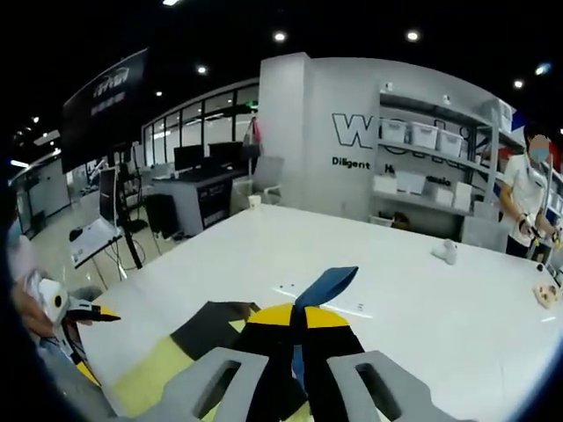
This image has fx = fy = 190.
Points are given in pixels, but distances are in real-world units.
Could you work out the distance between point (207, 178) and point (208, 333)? I get 6.9 feet.
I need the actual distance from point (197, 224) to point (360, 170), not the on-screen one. Roughly 7.4 feet.
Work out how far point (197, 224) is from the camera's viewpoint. I'd say 7.1 feet.
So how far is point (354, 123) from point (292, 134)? Estimated: 2.8 feet.
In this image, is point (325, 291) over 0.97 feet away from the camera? no
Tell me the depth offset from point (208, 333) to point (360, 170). by 6.7 feet
